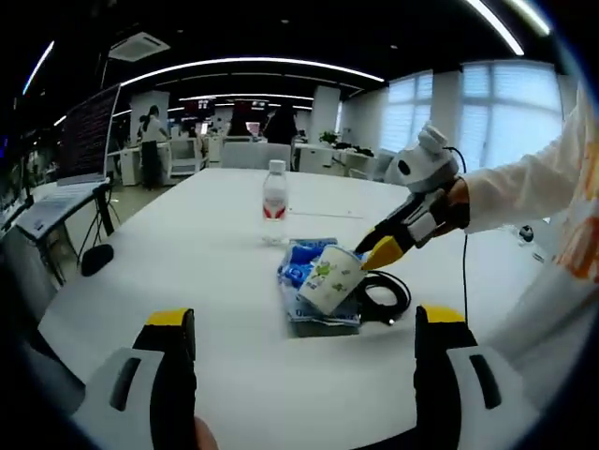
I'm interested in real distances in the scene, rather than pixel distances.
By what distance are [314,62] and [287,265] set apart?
15.121 feet

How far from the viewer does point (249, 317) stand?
0.826 ft

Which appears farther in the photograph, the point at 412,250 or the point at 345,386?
the point at 412,250

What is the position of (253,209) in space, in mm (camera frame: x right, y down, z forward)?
(-160, -41, 594)

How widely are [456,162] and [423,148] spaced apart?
0.05 m

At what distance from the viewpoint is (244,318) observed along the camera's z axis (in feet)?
0.82

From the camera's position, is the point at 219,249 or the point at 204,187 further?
the point at 204,187

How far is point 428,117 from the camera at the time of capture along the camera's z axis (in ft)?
8.52

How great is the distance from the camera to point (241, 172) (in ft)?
3.37

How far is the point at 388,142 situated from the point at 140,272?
4618 mm

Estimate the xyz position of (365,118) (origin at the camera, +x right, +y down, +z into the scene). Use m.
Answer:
(1.693, -2.926, 4.840)

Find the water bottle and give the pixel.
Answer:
(274, 202)

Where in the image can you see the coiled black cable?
(384,295)

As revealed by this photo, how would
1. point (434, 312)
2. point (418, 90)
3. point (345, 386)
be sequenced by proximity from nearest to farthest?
point (434, 312)
point (345, 386)
point (418, 90)

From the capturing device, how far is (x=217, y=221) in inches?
19.52

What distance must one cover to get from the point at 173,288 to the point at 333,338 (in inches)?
10.50

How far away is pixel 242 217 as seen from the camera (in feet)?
1.76

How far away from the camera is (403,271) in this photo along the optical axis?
388 mm

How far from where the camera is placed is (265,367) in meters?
0.18

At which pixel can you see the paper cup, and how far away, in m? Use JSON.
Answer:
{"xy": [328, 278], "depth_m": 0.245}
